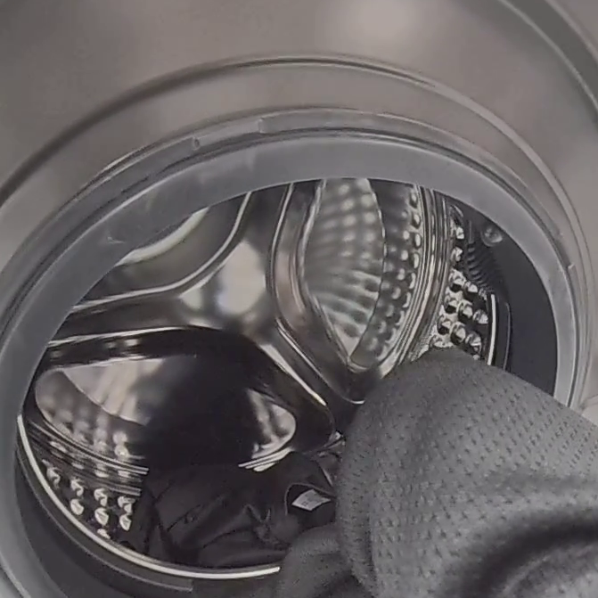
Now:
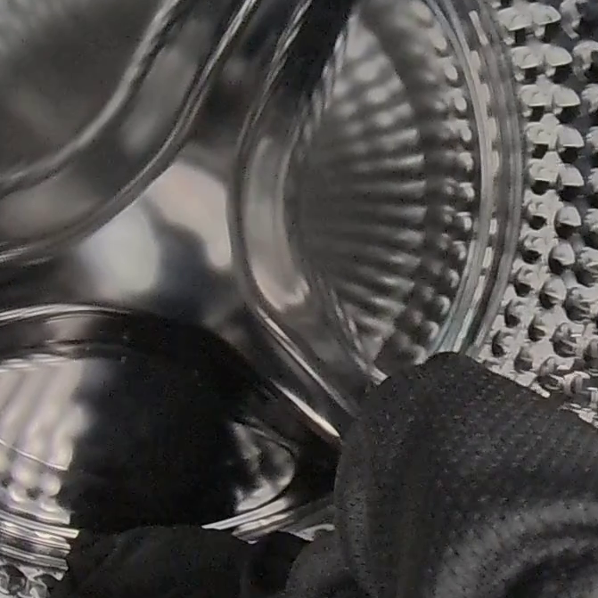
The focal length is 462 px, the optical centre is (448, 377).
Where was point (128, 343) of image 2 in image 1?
[198, 346]
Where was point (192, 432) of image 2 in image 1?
[229, 401]
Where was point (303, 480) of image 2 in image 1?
[301, 435]
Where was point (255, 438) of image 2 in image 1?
[268, 404]
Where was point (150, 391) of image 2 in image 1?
[208, 375]
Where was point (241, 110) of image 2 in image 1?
[275, 212]
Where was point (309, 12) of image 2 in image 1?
hidden
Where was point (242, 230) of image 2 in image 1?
[272, 281]
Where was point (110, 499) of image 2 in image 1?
[173, 446]
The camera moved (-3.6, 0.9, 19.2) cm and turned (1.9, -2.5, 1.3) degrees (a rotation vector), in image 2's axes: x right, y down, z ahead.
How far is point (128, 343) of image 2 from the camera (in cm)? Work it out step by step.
Same point in image 1: (198, 346)
Lens distortion: too large to triangulate
Depth ≈ 24.7 cm
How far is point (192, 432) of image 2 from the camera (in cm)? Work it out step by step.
Same point in image 1: (229, 401)
Lens distortion: too large to triangulate
Depth ≈ 30.4 cm
